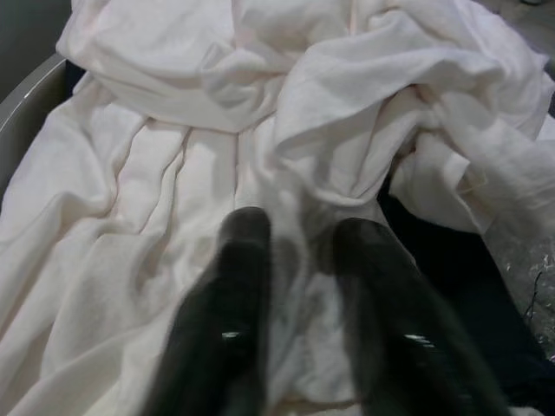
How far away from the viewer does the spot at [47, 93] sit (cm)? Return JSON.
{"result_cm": 16.5}
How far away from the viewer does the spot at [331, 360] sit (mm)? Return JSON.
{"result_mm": 92}
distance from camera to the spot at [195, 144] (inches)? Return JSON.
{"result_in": 5.9}
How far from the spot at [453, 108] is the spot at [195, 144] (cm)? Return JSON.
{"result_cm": 9.9}
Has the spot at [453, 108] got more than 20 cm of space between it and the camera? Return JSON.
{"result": false}
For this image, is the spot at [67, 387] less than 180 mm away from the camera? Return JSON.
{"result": true}
